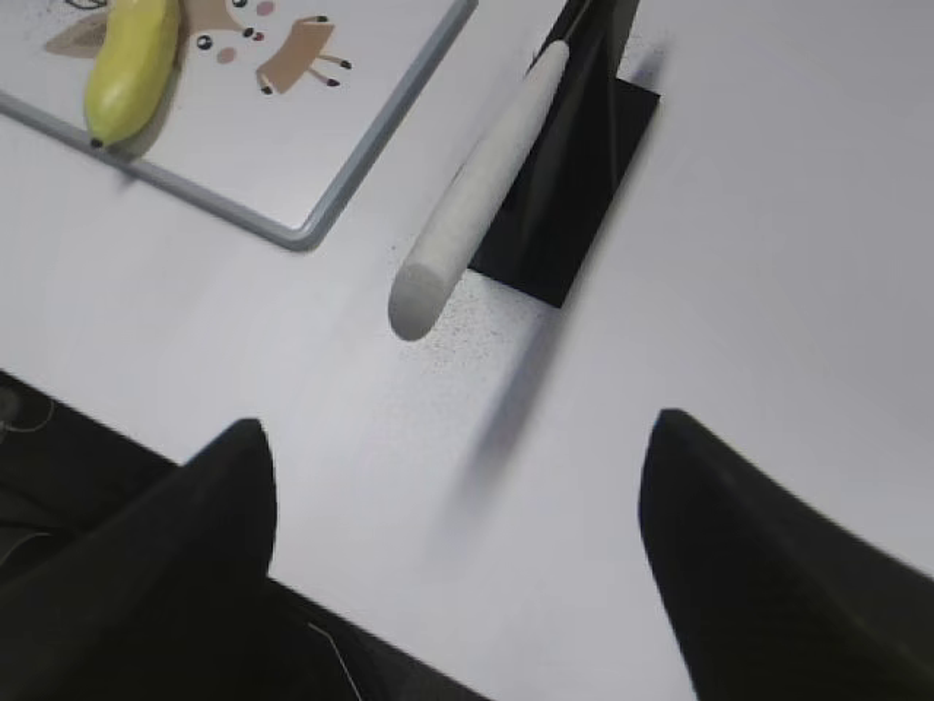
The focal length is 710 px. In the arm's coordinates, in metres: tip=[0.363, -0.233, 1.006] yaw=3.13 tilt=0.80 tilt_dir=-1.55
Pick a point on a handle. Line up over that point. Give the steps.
Handle: at (448, 241)
Going straight down, the gripper lands at: (469, 555)
Offset right in the image ≈ -0.005 m
Offset up in the image ≈ 0.087 m
Image right, in the arm's axes = (cos(yaw), sin(yaw)) = (cos(3.13), sin(3.13)) = (-1.000, 0.012)
Image up, in the arm's axes = (-sin(yaw), cos(yaw)) = (-0.012, -1.000)
Move = offset right × image right + offset up × image up = -0.005 × (-1.000, 0.012) + 0.087 × (-0.012, -1.000) = (0.004, -0.087) m
Goal = tip + move = (0.363, -0.233) + (0.004, -0.087) = (0.367, -0.320) m
Length of the move = √(0.004² + (-0.087)²) = 0.087 m
Lined up already (within 0.02 m)? 0.087 ≥ 0.02, so no
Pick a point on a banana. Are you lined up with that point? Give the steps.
Banana: at (127, 81)
Going straight down, the gripper lands at: (469, 555)
Offset right in the image ≈ -0.177 m
Offset up in the image ≈ 0.238 m
Image right, in the arm's axes = (cos(yaw), sin(yaw)) = (cos(3.13), sin(3.13)) = (-1.000, 0.012)
Image up, in the arm's axes = (-sin(yaw), cos(yaw)) = (-0.012, -1.000)
Move = offset right × image right + offset up × image up = -0.177 × (-1.000, 0.012) + 0.238 × (-0.012, -1.000) = (0.174, -0.240) m
Goal = tip + move = (0.363, -0.233) + (0.174, -0.240) = (0.537, -0.473) m
Length of the move = √(0.174² + (-0.240)²) = 0.296 m
Lined up (within 0.02 m)? 0.296 ≥ 0.02, so no
